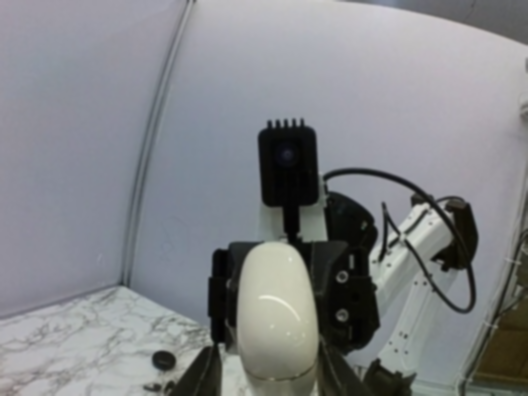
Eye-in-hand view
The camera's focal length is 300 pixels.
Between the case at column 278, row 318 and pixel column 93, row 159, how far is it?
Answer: 76.6 cm
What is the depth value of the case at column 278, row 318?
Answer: Maybe 7.3 cm.
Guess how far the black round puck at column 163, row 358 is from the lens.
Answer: Depth: 51.1 cm.
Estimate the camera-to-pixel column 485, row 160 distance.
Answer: Around 56.2 cm.
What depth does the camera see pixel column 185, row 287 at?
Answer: Pixel column 185, row 287 sits about 81.3 cm away.
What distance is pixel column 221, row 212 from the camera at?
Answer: It's 78.0 cm away.
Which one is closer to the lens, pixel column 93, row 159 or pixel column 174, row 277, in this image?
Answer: Pretty sure it's pixel column 93, row 159.
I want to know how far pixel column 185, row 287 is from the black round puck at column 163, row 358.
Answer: Straight line: 31.0 cm.
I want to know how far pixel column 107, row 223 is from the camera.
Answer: Its depth is about 77.8 cm.
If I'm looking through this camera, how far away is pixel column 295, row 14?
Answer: Its depth is about 72.5 cm.
